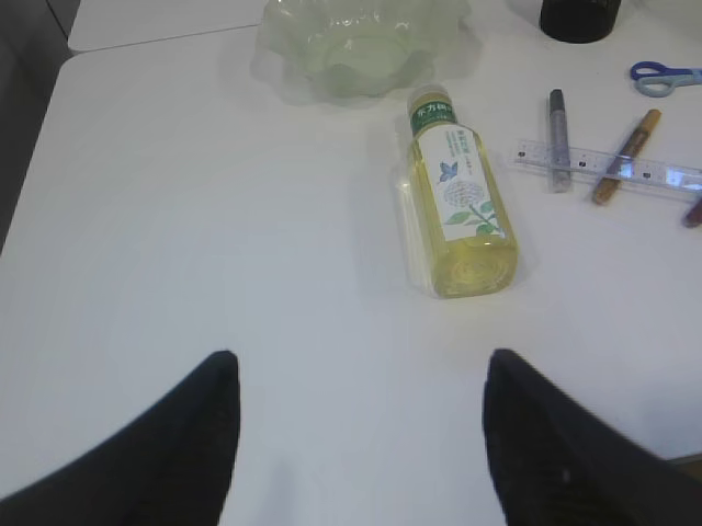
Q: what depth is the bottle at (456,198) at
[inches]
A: 15.4
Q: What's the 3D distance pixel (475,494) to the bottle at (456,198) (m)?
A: 0.195
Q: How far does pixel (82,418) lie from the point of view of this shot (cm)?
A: 37.8
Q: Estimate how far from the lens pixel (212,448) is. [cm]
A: 10.0
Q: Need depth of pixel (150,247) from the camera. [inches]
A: 18.5
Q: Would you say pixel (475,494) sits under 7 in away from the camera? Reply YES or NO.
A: NO
